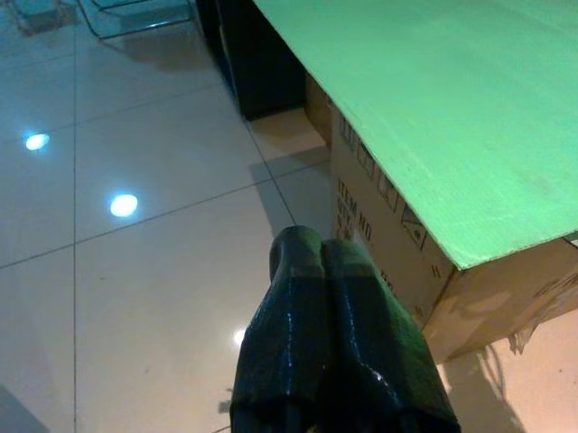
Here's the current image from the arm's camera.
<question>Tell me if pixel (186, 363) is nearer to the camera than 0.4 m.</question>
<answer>No.</answer>
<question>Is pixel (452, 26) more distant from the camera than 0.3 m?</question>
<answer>Yes.</answer>
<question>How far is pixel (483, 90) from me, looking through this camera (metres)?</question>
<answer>Roughly 0.305 m.</answer>
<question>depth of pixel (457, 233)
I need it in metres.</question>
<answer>Roughly 0.216 m.</answer>
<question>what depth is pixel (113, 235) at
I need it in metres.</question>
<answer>Roughly 0.937 m.</answer>
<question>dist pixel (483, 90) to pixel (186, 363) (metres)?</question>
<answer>Roughly 0.704 m.</answer>
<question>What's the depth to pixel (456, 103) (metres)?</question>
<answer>Roughly 0.297 m.</answer>
